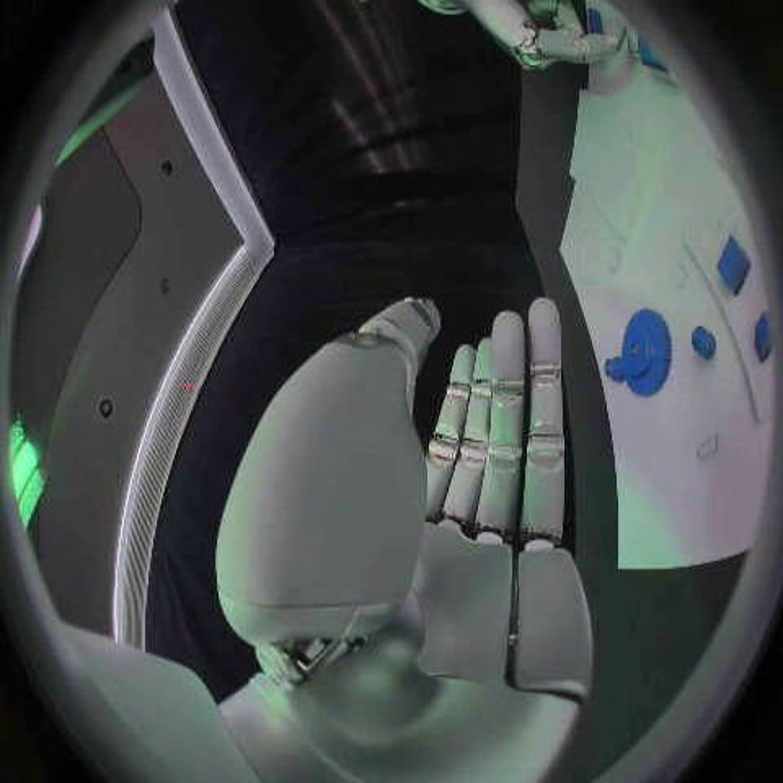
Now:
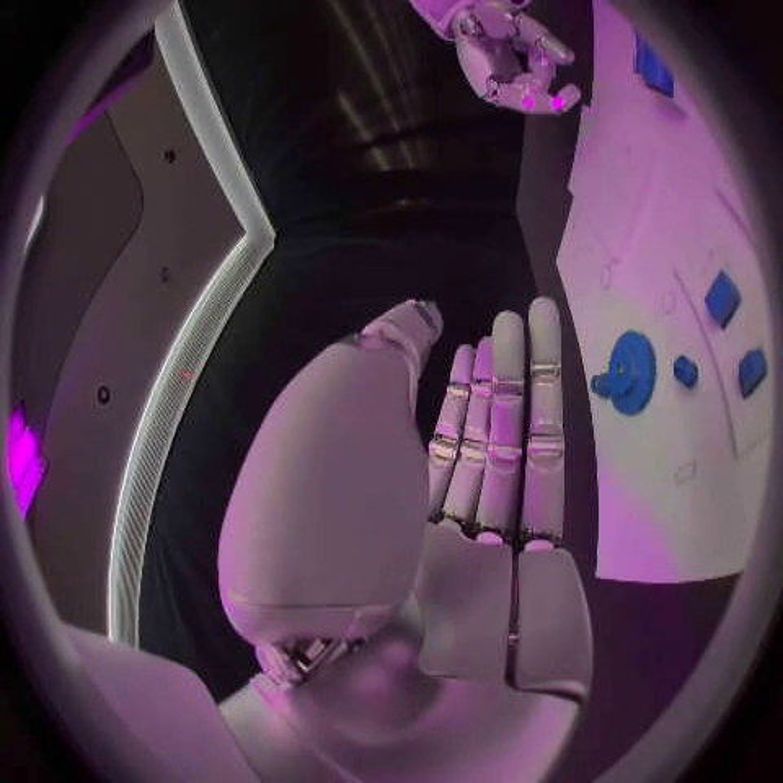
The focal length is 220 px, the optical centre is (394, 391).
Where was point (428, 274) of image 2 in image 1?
[428, 274]
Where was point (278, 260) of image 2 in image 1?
[277, 268]
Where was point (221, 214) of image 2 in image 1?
[219, 225]
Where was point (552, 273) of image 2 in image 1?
[556, 261]
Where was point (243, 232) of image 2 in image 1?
[243, 241]
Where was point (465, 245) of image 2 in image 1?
[465, 243]
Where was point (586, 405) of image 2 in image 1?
[599, 391]
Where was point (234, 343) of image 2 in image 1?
[235, 353]
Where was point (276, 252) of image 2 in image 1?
[275, 260]
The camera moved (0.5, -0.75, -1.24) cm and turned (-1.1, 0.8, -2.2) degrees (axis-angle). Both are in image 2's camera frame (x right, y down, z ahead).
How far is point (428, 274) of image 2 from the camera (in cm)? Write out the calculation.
Match in image 1: (428, 274)
Lens distortion: too large to triangulate
Depth ≈ 83.1 cm
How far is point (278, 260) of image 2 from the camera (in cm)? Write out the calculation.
Match in image 1: (277, 268)
Lens distortion: too large to triangulate
Depth ≈ 116.6 cm
